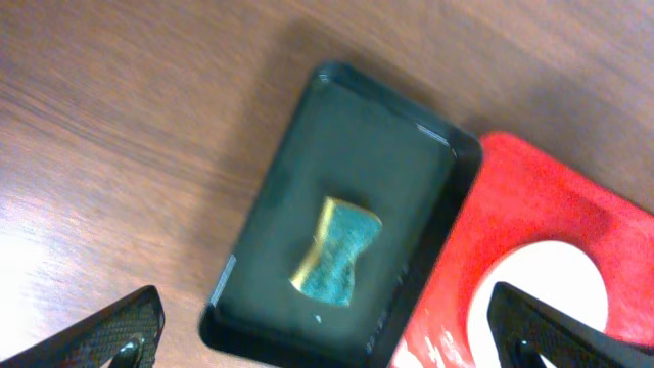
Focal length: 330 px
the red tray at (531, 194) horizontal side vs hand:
right
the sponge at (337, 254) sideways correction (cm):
right 1.0
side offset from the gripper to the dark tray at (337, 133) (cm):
right 1.0
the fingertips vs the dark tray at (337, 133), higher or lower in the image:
lower
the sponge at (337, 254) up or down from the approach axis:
down
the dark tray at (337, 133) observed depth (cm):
32.6
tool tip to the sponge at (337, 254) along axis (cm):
18.1
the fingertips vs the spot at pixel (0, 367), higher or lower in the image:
higher
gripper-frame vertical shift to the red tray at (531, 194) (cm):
down 11.0
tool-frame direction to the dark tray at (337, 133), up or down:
down
